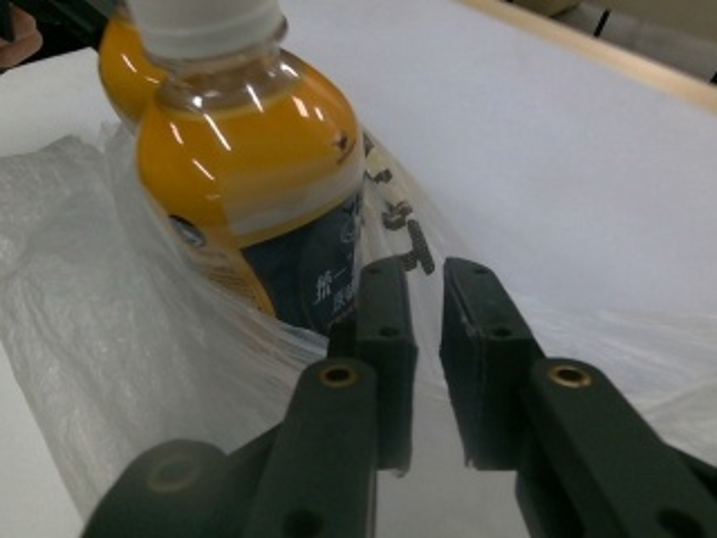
1. Roughly how much farther back than the spot at (366,355) is the spot at (594,267), in inches?
6
2. Which of the spot at (583,191) and the spot at (68,375) is at the front, depth-wise?
spot at (68,375)
3. Give me the depth of the spot at (619,249). Use inches.
10
4. Estimate depth: the spot at (447,90). Use inches.
14
5. depth from camera for the spot at (346,220)
Use inches.
5
6. Tell me the distance between the spot at (619,249) and the spot at (583,191). Use inches.
2
7. what's the real distance the spot at (447,90) to the spot at (594,267)
Use inches.
7
8. What's the 3D distance the spot at (68,375) to the spot at (366,355), in inches?
8
